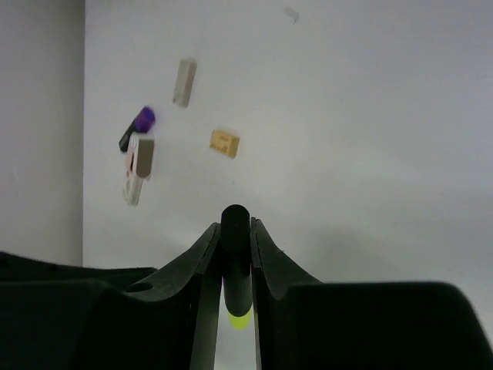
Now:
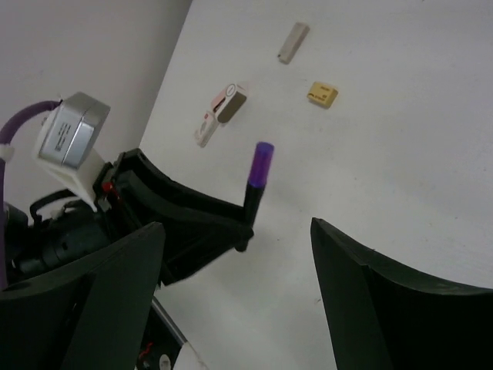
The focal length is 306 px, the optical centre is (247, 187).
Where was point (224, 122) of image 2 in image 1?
[146, 176]
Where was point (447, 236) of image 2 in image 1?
hidden
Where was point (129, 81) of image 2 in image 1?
[48, 141]
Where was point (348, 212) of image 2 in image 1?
hidden
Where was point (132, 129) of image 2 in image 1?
[71, 187]
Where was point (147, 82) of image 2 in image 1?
[69, 134]
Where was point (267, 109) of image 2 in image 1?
[180, 161]
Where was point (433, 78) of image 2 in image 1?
[325, 116]
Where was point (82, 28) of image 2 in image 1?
out of view
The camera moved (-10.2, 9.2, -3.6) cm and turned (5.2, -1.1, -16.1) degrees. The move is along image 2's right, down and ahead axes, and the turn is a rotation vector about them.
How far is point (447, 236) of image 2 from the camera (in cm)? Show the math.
In image 1: hidden, so can't triangulate
Estimated depth: about 26.6 cm
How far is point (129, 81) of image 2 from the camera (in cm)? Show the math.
In image 1: (48, 141)
Lens distortion: small
Corrected for the turn = (48, 141) rotated by (-5.2, 1.1, 16.1) degrees = (76, 118)
Disparity in x = 76 - 129 = -53 px
Pixels from centre = 76 - 247 = -171 px
Depth = (focal length * move right - pixels from centre * move ahead) / disparity = (306 * (-10.2) - (-171) * (-3.6)) / (-53) = (-3121.2 - 615.6) / (-53) = -3736.8 / (-53) = 70.5 cm
